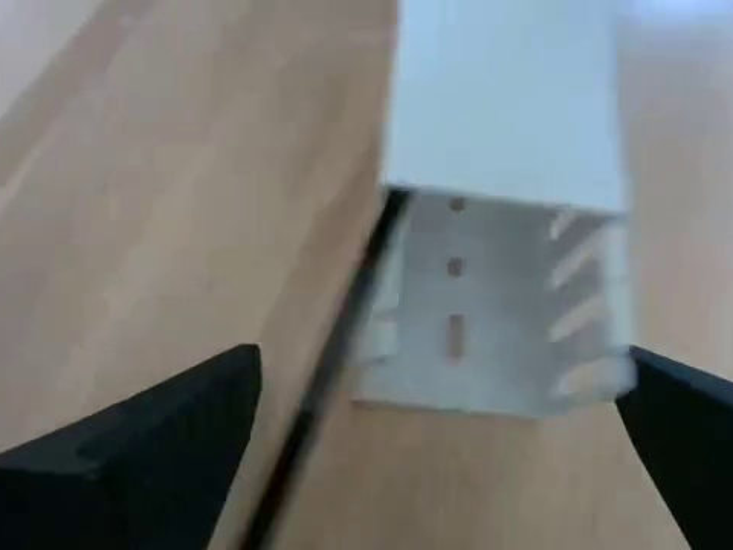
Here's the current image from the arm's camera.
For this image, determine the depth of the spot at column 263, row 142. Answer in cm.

approximately 15.3 centimeters

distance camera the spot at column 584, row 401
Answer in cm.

approximately 12.7 centimeters

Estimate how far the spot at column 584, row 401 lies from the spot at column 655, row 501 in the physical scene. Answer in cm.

approximately 3.1 centimeters

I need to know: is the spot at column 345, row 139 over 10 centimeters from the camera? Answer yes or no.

yes

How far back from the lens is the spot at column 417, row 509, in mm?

approximately 119 millimeters

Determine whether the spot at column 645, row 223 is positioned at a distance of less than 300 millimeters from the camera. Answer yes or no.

yes

